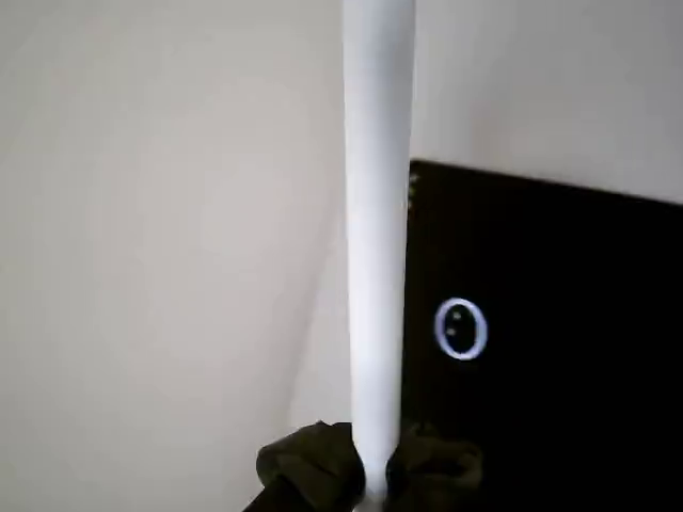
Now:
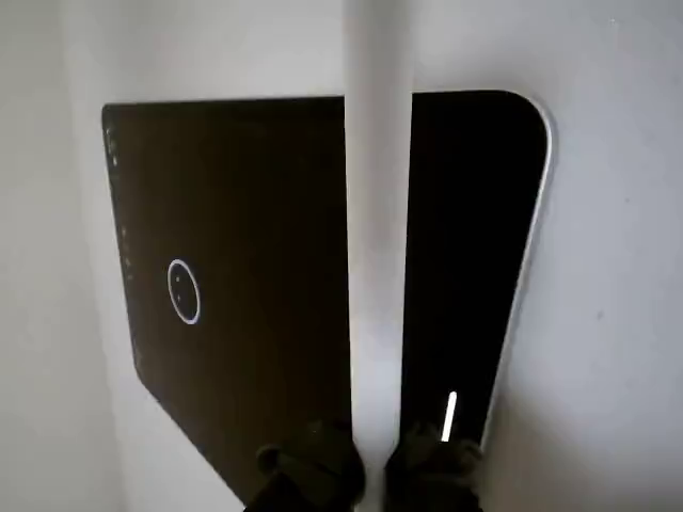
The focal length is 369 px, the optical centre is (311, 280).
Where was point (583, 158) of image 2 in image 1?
out of view
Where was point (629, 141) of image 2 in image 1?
out of view
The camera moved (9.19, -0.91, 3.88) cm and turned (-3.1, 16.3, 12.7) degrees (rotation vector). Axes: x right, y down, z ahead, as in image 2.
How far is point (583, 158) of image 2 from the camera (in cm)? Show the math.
In image 1: out of view, so can't triangulate
Depth ~ 6.9 cm
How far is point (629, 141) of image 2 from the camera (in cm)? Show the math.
In image 1: out of view, so can't triangulate
Depth ~ 6.3 cm
